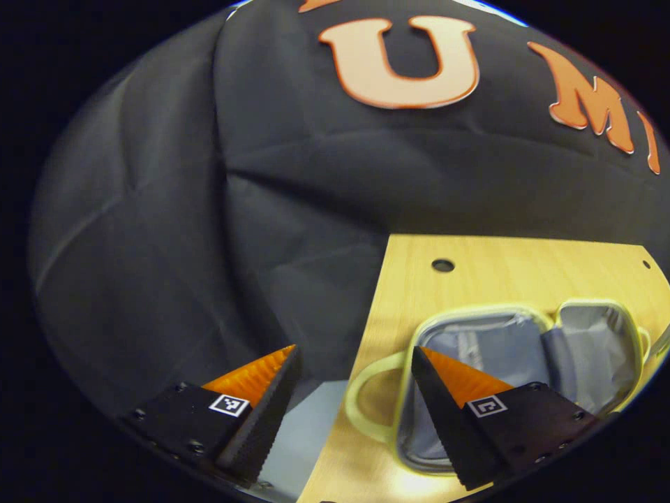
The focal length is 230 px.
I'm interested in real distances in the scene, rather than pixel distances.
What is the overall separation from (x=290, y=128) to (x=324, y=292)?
0.53 m

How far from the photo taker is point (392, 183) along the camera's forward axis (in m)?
0.50

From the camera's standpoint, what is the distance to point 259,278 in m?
0.63

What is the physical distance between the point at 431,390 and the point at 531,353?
0.860 feet

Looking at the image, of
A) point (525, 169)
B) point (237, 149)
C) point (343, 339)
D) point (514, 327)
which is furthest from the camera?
point (343, 339)

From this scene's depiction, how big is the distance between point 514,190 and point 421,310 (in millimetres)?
399

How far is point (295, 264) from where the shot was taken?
644mm

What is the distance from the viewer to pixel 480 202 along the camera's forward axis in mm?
448

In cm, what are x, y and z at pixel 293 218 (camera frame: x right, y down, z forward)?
(-11.5, -10.3, 60.2)

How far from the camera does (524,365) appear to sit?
0.600ft

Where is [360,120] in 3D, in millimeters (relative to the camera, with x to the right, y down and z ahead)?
(46, -315, 395)

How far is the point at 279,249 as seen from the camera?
62.1cm

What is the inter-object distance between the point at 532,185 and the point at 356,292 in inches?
24.47

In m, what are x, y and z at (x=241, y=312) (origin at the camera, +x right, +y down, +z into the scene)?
(-0.275, 0.198, 0.589)

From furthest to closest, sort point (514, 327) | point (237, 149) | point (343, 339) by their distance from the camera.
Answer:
point (343, 339), point (237, 149), point (514, 327)

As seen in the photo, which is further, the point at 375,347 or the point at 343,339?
the point at 343,339

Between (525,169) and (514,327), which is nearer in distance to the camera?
(514,327)

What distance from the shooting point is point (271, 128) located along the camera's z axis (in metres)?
0.43

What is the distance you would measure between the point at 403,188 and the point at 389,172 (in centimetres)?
6.0

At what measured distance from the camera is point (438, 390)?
0.08 metres

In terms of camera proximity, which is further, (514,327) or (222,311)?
(222,311)

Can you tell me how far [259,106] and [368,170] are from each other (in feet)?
1.03

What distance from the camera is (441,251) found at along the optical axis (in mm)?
519
